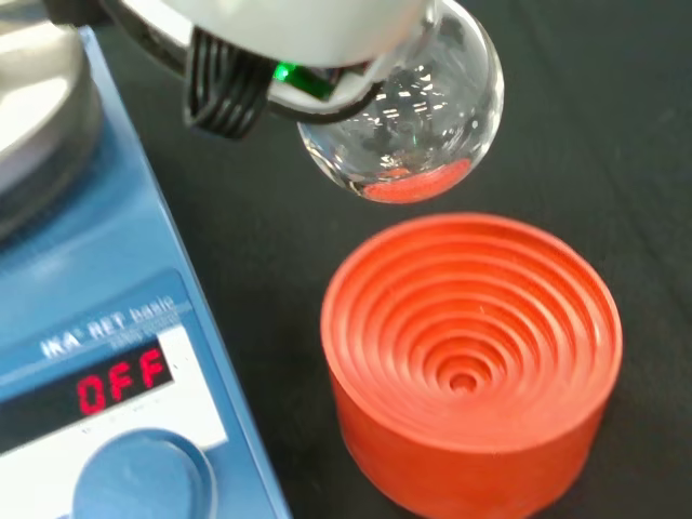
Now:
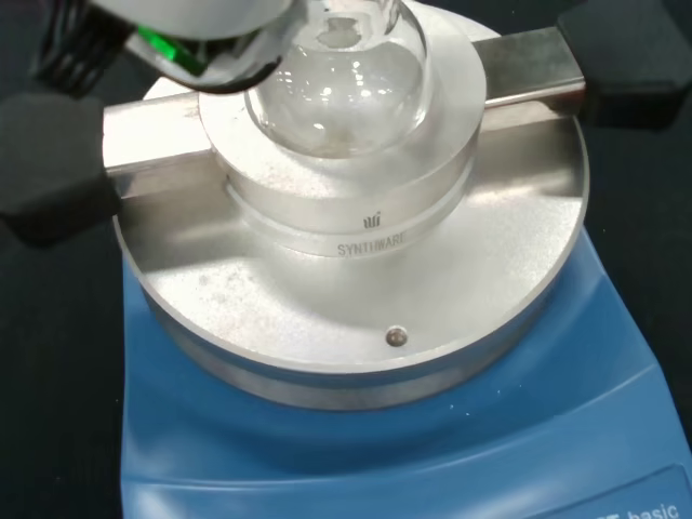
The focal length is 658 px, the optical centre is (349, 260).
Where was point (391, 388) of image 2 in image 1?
out of view
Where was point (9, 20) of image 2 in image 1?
out of view
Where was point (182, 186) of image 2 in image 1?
out of view
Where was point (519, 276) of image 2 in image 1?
[8, 131]
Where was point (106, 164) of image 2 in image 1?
out of view
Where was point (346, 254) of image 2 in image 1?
out of view
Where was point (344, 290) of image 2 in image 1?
out of view
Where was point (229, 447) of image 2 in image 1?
out of view
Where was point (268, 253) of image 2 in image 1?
out of view
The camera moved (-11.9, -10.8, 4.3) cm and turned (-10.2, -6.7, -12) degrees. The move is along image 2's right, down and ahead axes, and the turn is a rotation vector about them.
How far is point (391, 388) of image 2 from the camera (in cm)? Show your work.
Match in image 1: out of view, so can't triangulate
Depth by eye ≈ 18.6 cm
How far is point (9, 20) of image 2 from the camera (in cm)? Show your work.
Match in image 1: out of view, so can't triangulate
Depth by eye ≈ 34.6 cm
